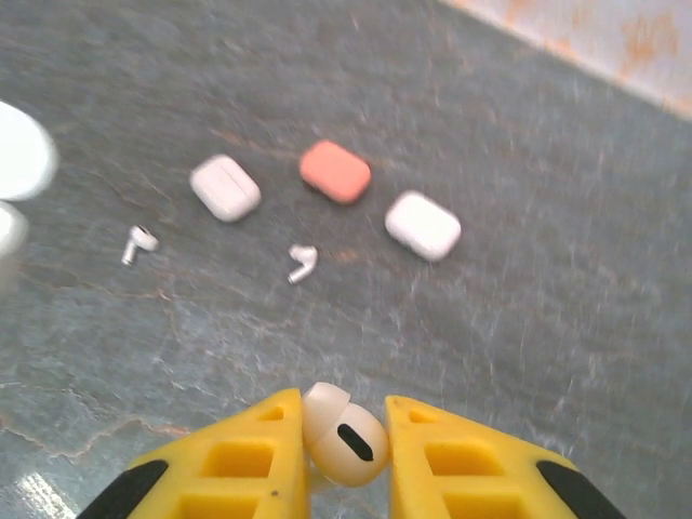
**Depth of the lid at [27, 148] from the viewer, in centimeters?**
9.7cm

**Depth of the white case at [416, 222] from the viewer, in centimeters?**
34.7cm

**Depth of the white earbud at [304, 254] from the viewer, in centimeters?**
34.0cm

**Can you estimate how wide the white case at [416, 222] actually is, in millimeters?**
60mm

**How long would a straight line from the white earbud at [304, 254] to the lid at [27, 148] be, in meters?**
0.247m

